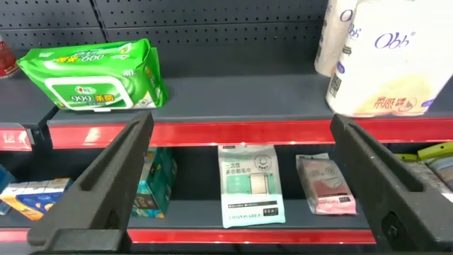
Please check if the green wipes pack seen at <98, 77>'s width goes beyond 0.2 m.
No.
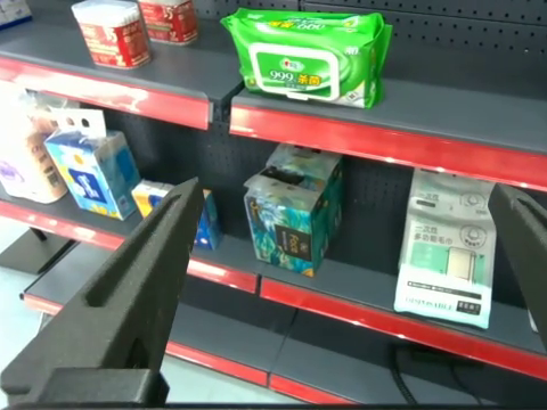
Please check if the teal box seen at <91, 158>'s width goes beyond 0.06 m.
Yes.
